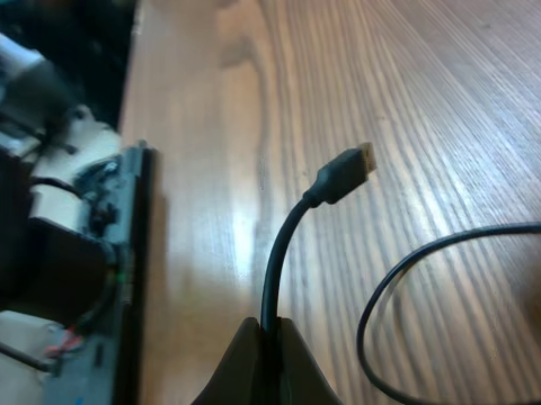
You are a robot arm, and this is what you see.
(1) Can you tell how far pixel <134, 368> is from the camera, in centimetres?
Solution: 25.0 centimetres
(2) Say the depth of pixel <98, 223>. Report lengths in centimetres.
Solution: 30.6 centimetres
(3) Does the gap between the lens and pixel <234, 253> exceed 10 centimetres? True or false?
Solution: true
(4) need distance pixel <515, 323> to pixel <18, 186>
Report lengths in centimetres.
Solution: 27.0 centimetres
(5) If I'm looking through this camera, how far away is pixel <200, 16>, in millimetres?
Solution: 464 millimetres
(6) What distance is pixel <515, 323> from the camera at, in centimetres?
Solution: 16.5 centimetres
